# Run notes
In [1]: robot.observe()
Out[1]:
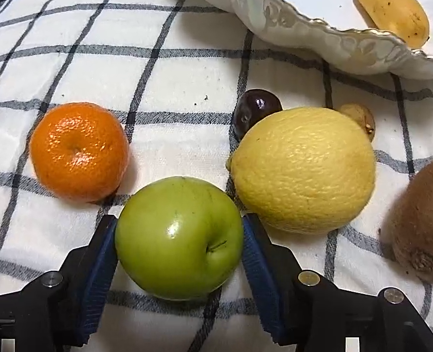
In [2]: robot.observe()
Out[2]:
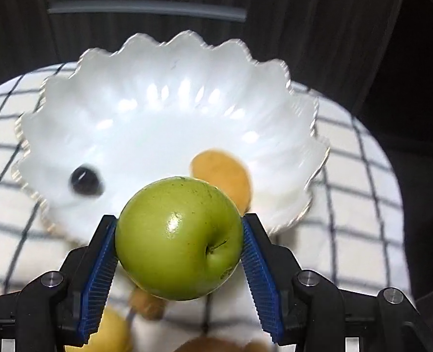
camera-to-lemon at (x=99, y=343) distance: 156 mm.
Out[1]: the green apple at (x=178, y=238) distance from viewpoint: 96 mm.
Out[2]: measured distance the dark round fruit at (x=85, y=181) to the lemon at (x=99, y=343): 146 mm.
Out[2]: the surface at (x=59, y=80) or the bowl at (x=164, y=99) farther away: The bowl at (x=164, y=99).
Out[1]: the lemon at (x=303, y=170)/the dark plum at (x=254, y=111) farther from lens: The dark plum.
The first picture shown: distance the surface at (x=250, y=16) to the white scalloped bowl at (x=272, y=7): 20 mm.
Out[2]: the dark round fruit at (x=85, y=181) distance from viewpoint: 251 mm.
